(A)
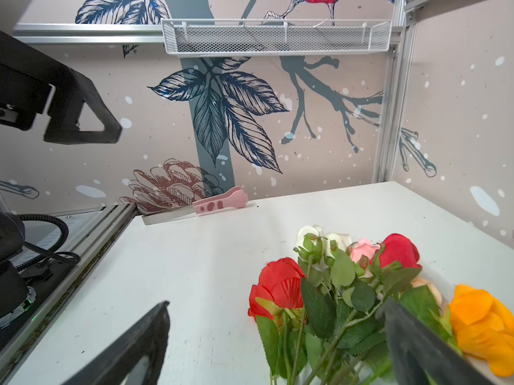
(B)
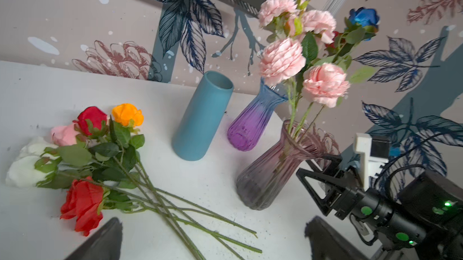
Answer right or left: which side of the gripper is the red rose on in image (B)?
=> Left
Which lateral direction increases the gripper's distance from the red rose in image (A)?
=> Left
